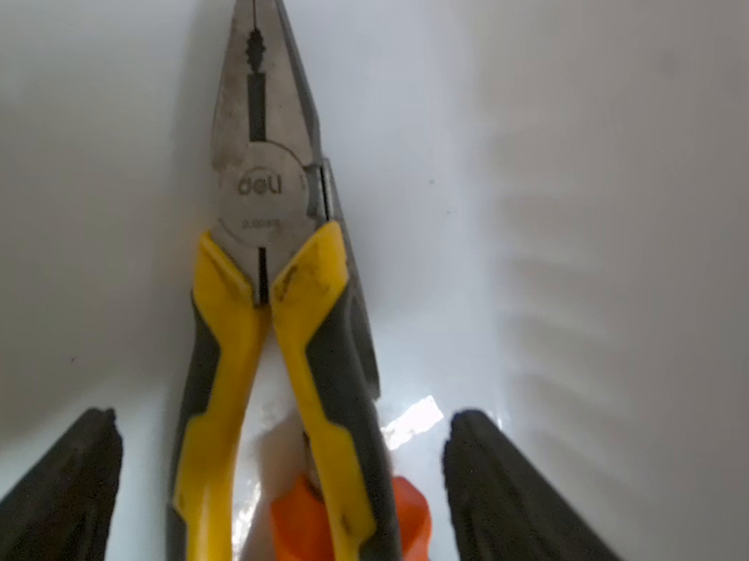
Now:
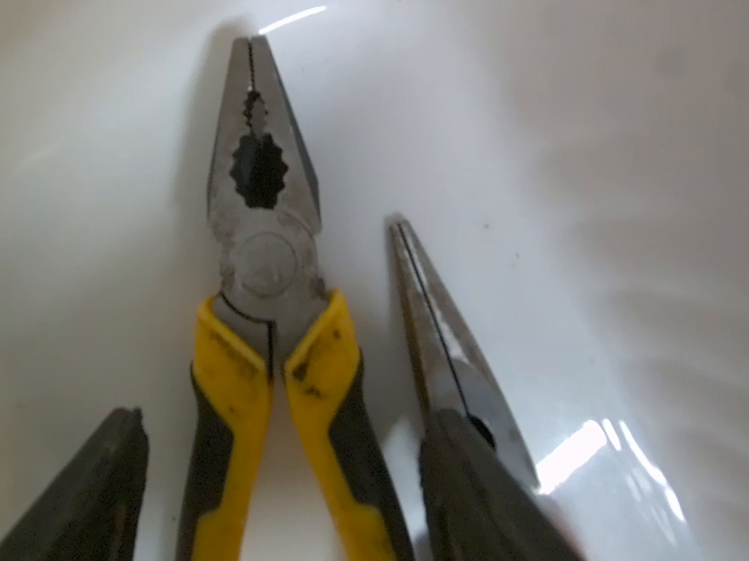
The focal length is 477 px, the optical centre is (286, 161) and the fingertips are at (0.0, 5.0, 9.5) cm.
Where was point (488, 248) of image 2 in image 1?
[428, 200]
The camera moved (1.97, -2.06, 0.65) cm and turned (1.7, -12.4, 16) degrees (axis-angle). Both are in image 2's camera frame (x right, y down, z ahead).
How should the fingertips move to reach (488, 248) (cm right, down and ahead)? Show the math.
In image 1: (428, 200)
Lens distortion: small
Without the rotation = (428, 200) rotated by (-1.7, 12.4, -16) degrees = (557, 159)
Parallax in y = 159 - 248 = -89 px
Pixels from centre = 159 - 161 = -2 px
Depth = (focal length * move down - pixels from centre * move ahead) / parallax = (477 * (-2.06) - (-2) * 0.65) / (-89) = (-982.62 - (-1.3)) / (-89) = -981.32 / (-89) = 11.0 cm
Right of the camera = (x - centre x) * depth / focal length = (488 - 286) * 11.0 / 477 = 4.7 cm
Down from the camera = (y - centre y) * depth / focal length = (248 - 161) * 11.0 / 477 = 2.0 cm
Offset = (right, down, depth) - fingertips = (4.7, 2.0, 11.0) - (0.0, 5.0, 9.5) = (4.7, -3.0, 1.5) cm
Is that point where the fingertips would close? no
